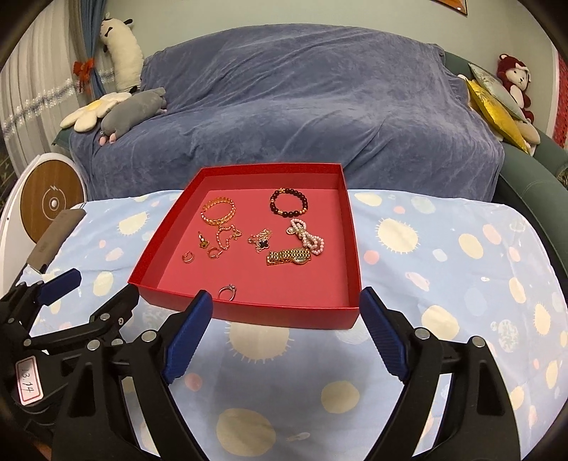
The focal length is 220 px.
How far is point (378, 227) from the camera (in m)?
0.30
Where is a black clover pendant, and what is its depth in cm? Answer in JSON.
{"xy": [262, 243], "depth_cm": 28.0}
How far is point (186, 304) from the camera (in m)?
0.19
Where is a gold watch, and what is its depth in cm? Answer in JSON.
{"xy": [288, 257], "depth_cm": 25.4}
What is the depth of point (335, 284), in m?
0.23
